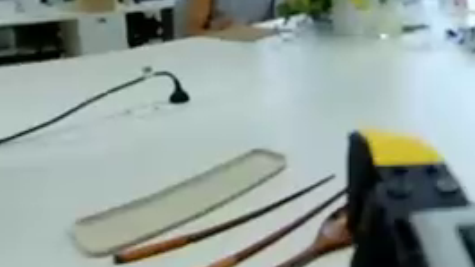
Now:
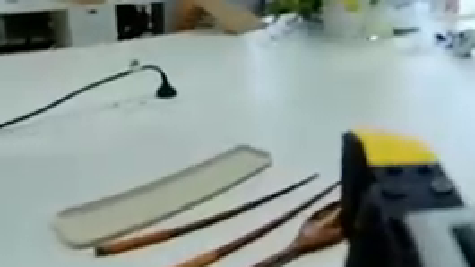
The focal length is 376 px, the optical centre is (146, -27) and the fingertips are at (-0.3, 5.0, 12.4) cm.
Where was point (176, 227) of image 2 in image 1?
[193, 233]
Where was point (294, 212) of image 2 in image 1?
[312, 213]
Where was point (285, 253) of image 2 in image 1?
[305, 255]
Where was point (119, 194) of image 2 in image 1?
[136, 201]
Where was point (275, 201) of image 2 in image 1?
[292, 203]
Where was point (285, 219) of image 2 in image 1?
[304, 221]
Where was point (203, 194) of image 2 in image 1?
[219, 199]
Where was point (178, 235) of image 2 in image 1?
[196, 241]
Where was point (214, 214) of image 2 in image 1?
[231, 218]
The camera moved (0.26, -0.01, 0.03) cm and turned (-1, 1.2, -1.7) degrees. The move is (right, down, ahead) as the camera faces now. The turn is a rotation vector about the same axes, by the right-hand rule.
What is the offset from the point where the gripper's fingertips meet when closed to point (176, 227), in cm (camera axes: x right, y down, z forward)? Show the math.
Same point in image 1: (193, 233)
Lens distortion: too large to triangulate
Depth ≈ 26.4 cm
Right of the camera ≈ 2.5 cm
Down from the camera ≈ 21.5 cm
From the fingertips = (right, down, depth) - fingertips = (2.5, 21.5, 26.4) - (-0.3, 5.0, 12.4) = (2.8, 16.5, 14.0) cm
Between the fingers? no
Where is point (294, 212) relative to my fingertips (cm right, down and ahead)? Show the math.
Same point in image 1: (312, 213)
Lens distortion: too large to triangulate
Depth ≈ 26.3 cm
Right of the camera ≈ 13.0 cm
Down from the camera ≈ 21.1 cm
From the fingertips = (right, down, depth) - fingertips = (13.0, 21.1, 26.3) - (-0.3, 5.0, 12.4) = (13.3, 16.1, 13.9) cm
Between the fingers? no
